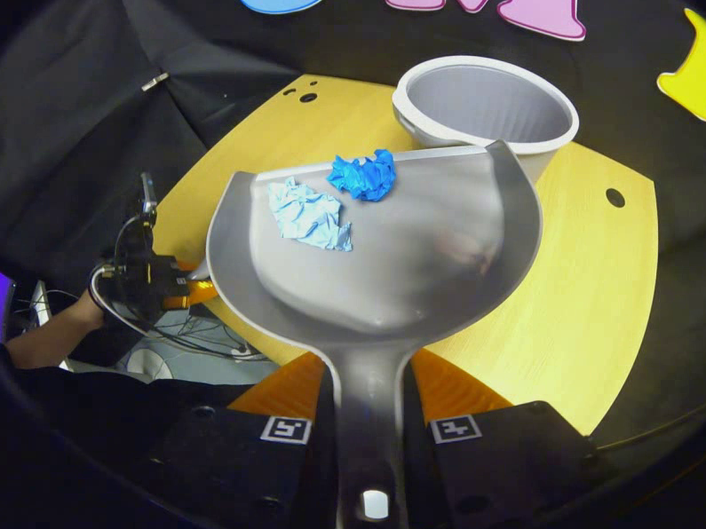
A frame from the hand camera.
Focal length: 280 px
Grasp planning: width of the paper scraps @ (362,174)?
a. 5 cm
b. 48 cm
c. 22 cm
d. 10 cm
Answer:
a
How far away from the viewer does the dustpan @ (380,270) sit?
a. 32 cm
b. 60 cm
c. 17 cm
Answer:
c
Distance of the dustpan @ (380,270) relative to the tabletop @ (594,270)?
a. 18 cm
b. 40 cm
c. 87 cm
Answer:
b
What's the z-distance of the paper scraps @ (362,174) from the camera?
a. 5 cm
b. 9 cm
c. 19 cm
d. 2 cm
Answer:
c
